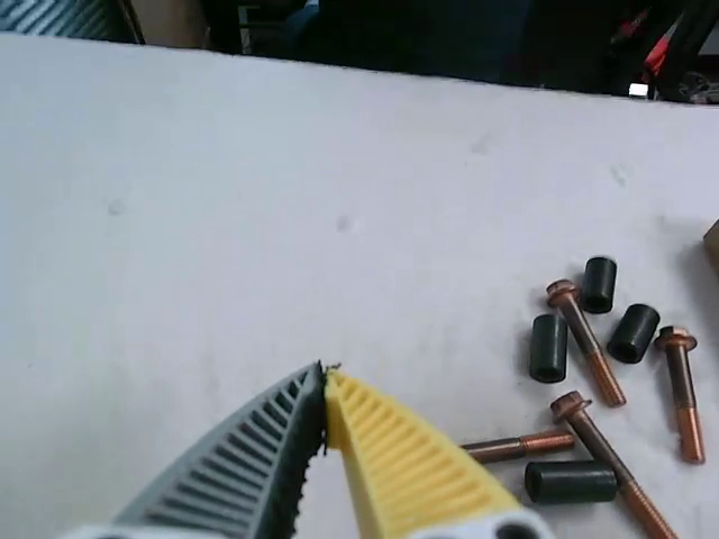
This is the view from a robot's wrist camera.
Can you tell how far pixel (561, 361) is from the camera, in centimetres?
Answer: Pixel (561, 361) sits about 25.9 centimetres away.
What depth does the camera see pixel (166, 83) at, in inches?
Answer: It's 17.6 inches away.
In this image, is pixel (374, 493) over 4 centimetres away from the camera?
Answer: Yes.
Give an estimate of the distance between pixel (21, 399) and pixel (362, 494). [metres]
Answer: About 0.223 metres, straight-line.
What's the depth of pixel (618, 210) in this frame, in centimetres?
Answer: About 34.5 centimetres.
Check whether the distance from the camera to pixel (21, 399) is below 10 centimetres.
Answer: No.
